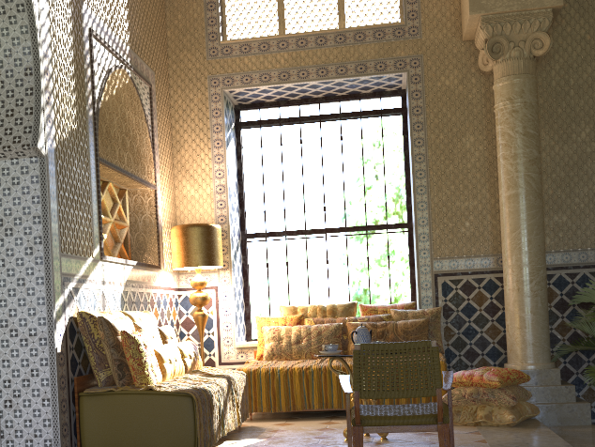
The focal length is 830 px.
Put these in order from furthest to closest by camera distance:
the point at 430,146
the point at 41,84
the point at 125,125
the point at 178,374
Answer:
the point at 430,146
the point at 125,125
the point at 178,374
the point at 41,84

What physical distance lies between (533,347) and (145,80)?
21.4 ft

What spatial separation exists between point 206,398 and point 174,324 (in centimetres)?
412

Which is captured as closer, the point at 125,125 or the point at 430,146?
the point at 125,125

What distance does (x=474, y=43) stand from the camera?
12784mm

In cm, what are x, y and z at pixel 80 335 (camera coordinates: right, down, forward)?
(-230, 118, 862)

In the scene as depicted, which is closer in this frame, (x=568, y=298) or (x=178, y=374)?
(x=178, y=374)

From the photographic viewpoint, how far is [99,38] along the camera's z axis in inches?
394

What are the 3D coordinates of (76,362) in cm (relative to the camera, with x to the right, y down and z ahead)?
(-230, 145, 846)

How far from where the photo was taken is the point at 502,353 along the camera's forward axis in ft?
40.3

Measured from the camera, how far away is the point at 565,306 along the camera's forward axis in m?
12.2

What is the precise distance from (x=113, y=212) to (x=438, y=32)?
18.4 ft

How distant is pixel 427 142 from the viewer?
41.7 ft

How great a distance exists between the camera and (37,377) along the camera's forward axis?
7.88m

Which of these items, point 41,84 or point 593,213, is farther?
point 593,213

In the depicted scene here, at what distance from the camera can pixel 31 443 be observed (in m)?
7.82

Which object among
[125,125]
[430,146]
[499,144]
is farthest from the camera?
[430,146]

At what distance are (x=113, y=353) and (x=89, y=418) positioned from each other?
703mm

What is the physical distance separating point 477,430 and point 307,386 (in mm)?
2590

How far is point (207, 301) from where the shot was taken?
39.4 ft

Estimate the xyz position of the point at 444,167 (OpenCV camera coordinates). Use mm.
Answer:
(2174, -811, 12648)

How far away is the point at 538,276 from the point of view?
11.5m

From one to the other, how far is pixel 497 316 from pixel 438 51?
4036 mm
